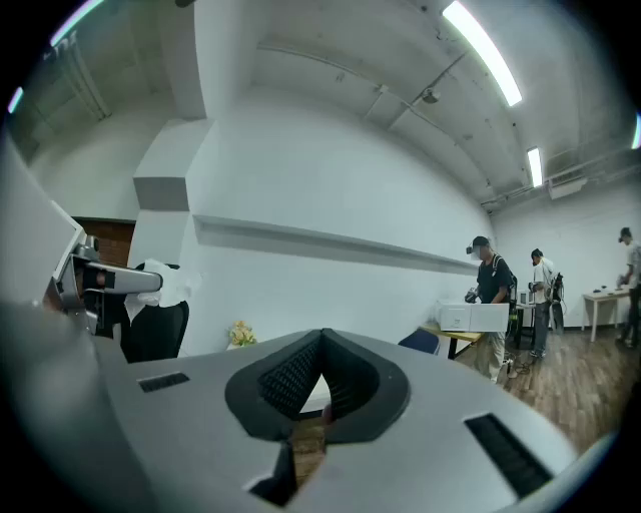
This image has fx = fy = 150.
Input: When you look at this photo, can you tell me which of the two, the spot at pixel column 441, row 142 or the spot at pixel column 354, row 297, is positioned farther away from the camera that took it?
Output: Between the spot at pixel column 441, row 142 and the spot at pixel column 354, row 297, the greater distance from the camera belongs to the spot at pixel column 441, row 142.
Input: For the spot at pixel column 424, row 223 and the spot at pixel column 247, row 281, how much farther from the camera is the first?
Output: Compared with the spot at pixel column 247, row 281, the spot at pixel column 424, row 223 is farther from the lens by 466 millimeters.
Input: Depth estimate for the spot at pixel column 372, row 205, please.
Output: The estimated depth of the spot at pixel column 372, row 205 from the camera is 1166 millimeters.
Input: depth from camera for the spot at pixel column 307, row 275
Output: The spot at pixel column 307, row 275 has a depth from the camera of 1070 millimeters.
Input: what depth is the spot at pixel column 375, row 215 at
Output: The camera depth at the spot at pixel column 375, row 215 is 1158 millimeters.
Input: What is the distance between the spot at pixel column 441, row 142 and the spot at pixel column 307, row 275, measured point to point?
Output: The real-world distance between the spot at pixel column 441, row 142 and the spot at pixel column 307, row 275 is approximately 2560 millimeters.
